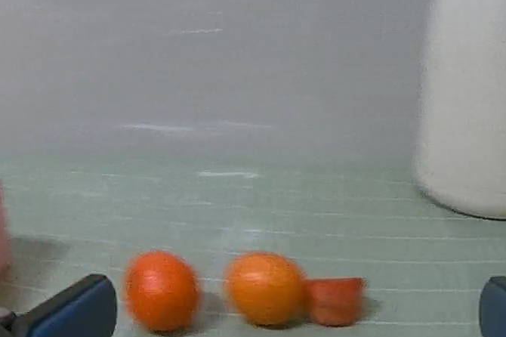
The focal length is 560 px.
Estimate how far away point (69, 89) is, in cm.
54.3
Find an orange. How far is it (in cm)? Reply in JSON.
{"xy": [265, 284], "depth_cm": 26.3}
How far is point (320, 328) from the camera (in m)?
0.28
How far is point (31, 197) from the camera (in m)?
0.41
